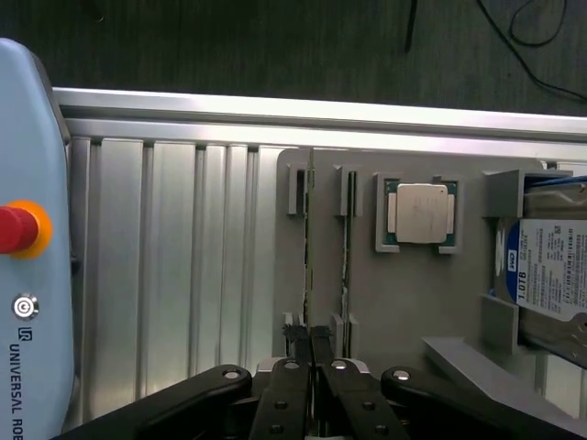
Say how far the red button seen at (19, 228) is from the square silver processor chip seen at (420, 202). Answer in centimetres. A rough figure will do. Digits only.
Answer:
26
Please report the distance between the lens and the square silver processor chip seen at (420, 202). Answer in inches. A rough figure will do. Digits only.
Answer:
10
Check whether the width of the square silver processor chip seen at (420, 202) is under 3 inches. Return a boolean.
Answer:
true
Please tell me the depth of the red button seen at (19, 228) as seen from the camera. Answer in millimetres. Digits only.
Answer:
210
